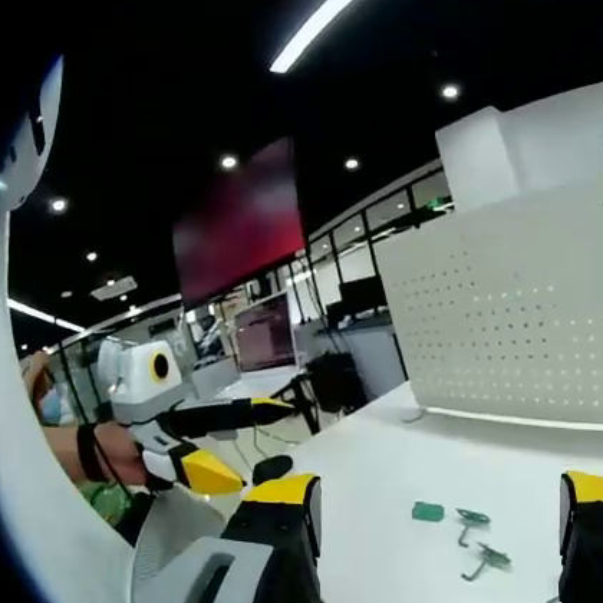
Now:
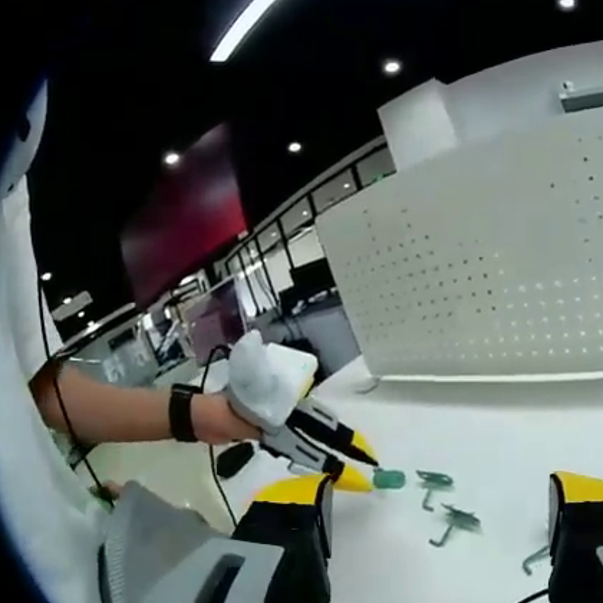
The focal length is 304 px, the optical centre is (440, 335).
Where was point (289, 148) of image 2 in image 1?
[346, 164]
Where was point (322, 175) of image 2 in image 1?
[377, 194]
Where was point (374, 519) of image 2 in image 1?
[409, 547]
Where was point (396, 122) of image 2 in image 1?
[453, 147]
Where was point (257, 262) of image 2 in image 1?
[306, 271]
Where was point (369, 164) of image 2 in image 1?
[424, 186]
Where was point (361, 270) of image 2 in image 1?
[417, 304]
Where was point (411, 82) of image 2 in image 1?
[469, 108]
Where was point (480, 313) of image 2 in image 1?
[531, 359]
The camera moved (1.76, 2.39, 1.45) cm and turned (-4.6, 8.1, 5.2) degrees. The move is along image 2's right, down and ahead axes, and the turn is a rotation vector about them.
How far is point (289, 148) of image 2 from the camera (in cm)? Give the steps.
Match in image 1: (346, 164)
Lens distortion: too large to triangulate
Depth ~ 310.7 cm
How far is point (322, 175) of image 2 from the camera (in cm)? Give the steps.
Match in image 1: (377, 194)
Lens distortion: too large to triangulate
Depth ~ 392.3 cm
